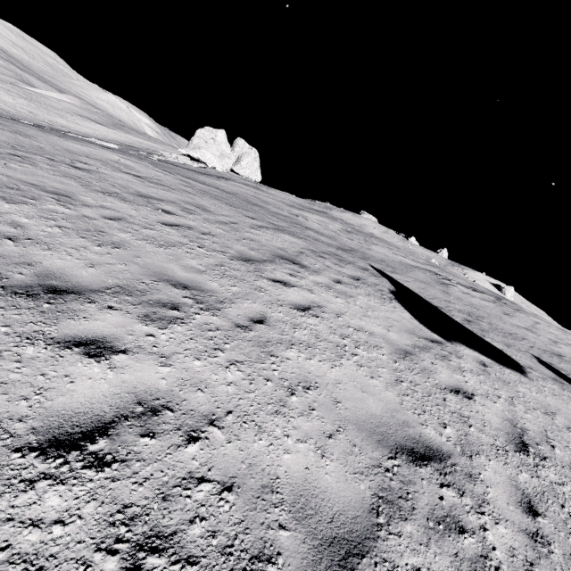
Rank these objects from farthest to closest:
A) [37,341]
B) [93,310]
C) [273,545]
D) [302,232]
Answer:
[302,232] > [93,310] > [37,341] > [273,545]

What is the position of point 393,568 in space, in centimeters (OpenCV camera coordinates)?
(85, 223, 225)

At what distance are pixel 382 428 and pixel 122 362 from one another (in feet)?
10.3

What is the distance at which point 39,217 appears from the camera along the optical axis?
5.05 m

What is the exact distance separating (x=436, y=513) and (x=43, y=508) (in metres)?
3.30

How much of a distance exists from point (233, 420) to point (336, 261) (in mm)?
8527

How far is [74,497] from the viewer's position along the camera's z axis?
1.91 metres

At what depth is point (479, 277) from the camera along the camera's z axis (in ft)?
250

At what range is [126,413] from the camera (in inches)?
100

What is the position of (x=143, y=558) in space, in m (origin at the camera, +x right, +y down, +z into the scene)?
(-0.88, 1.70, 1.78)

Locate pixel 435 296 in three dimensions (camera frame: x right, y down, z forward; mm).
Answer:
(6594, 489, 12523)

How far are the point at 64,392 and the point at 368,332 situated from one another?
201 inches

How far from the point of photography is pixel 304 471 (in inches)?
106

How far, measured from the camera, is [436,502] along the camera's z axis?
293 cm

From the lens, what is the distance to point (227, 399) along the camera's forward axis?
10.1 feet

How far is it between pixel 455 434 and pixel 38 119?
4923 centimetres

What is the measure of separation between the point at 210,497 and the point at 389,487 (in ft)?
5.94

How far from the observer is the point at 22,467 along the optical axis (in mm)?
1950

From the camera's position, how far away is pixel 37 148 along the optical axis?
8.93 metres

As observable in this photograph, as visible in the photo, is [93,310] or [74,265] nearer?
[93,310]

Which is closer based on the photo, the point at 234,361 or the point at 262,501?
the point at 262,501

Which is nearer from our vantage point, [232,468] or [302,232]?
[232,468]

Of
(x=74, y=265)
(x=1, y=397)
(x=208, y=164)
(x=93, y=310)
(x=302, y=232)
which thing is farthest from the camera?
(x=208, y=164)
